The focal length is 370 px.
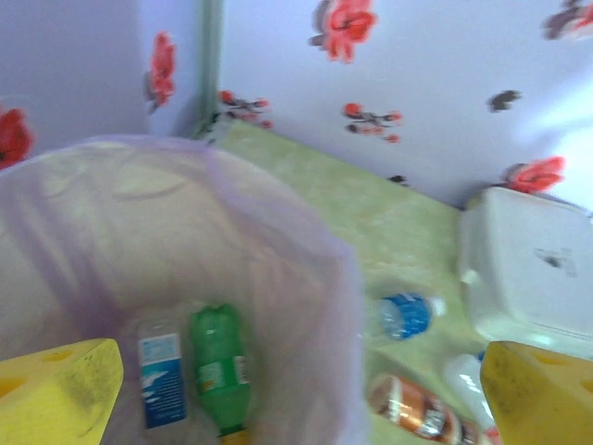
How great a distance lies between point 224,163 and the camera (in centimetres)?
27.7

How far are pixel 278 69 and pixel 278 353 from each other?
462 mm

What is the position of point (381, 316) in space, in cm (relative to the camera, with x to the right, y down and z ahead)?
(12.5, 13.9, 53.6)

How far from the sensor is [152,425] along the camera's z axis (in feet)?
1.223

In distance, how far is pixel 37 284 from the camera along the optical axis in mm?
299

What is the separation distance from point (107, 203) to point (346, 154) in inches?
19.84

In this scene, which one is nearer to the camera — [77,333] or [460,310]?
[77,333]

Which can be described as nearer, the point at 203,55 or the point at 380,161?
the point at 203,55

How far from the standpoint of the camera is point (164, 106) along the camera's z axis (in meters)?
0.571

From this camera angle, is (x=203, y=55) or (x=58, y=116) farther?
(x=203, y=55)

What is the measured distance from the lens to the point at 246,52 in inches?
24.10

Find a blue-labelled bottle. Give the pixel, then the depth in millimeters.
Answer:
(159, 371), 390 millimeters

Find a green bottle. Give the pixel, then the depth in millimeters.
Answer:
(218, 371), 408 millimeters

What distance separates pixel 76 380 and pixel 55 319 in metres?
0.320

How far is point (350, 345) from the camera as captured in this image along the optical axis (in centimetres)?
21.6

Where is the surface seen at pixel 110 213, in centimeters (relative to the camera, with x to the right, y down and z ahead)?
(-16.1, -0.7, 31.4)

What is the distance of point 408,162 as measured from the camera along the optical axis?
0.693 metres

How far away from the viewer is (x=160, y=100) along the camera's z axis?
0.555 meters

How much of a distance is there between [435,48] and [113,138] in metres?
0.463
